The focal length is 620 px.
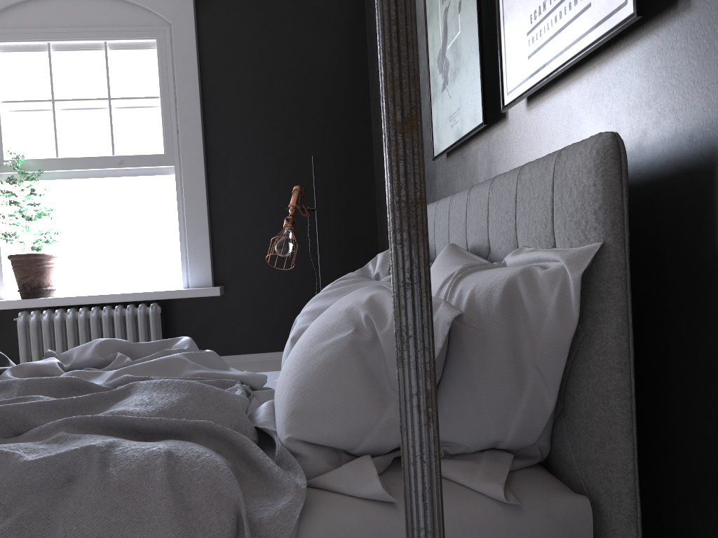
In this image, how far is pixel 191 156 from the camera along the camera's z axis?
4.97m

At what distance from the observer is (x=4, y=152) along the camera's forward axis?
4852 millimetres

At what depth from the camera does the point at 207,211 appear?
16.4 feet

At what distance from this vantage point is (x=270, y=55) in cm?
515

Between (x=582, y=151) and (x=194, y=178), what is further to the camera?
(x=194, y=178)

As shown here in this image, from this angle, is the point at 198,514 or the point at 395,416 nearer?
the point at 198,514

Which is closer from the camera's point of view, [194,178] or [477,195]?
[477,195]

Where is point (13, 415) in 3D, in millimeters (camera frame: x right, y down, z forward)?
(-908, 354, 1635)

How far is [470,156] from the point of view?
2555 mm

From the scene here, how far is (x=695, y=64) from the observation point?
3.75 feet

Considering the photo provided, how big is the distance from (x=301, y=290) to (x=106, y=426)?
3.70 meters

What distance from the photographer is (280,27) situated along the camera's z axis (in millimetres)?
5150

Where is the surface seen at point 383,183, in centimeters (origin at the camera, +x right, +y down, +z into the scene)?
(19, -77, 485)

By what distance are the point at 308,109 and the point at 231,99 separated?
2.11 feet

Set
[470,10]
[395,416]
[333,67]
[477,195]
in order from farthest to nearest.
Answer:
[333,67], [470,10], [477,195], [395,416]

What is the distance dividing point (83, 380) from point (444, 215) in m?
1.39

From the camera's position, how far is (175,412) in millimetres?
1638

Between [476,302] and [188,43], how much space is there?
4314 millimetres

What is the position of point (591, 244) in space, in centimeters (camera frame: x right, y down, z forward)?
(47, -8, 125)

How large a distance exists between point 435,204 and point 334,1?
131 inches

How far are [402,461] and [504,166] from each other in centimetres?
179

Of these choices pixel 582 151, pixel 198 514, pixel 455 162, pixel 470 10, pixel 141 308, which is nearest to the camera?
pixel 198 514

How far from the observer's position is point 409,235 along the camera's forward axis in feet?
1.67
